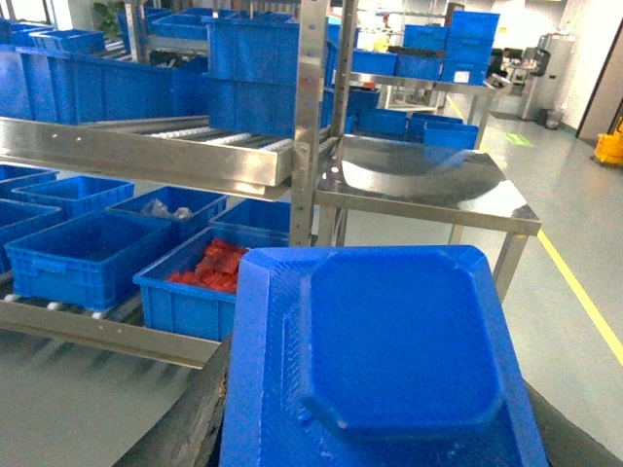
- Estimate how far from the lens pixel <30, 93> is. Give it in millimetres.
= 877
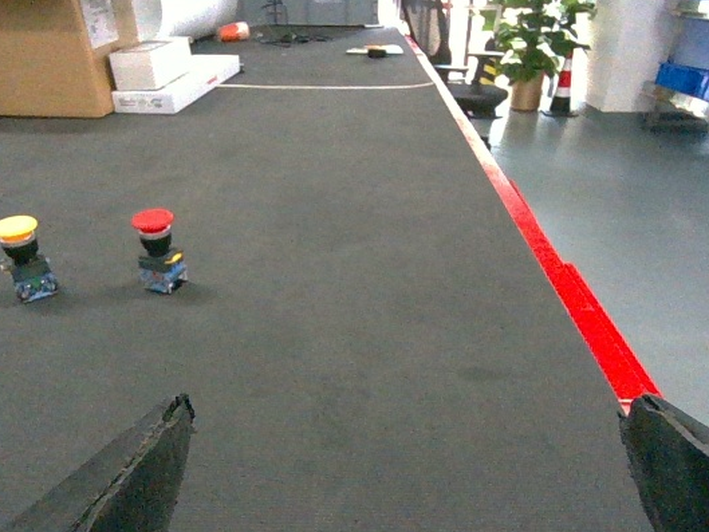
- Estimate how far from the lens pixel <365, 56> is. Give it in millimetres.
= 1974
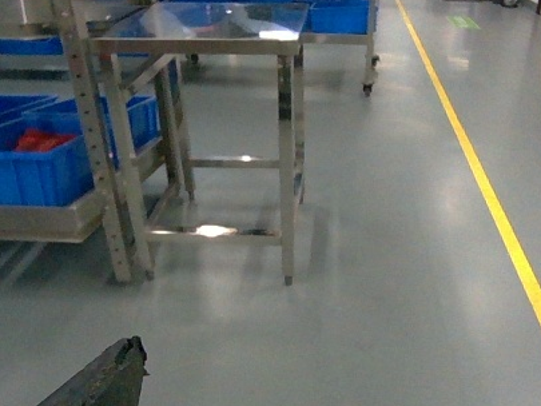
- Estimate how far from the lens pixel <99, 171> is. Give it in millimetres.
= 1567
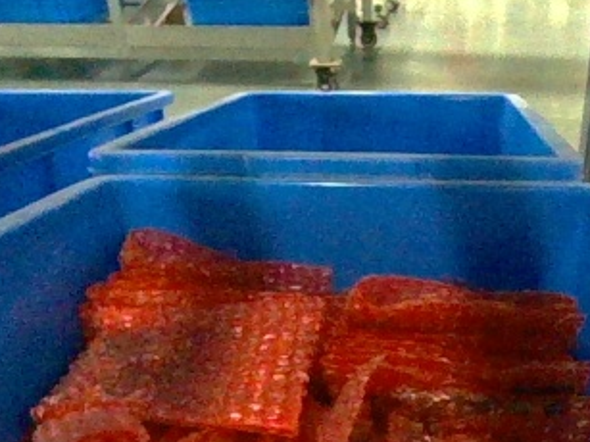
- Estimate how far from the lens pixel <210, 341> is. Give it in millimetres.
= 428
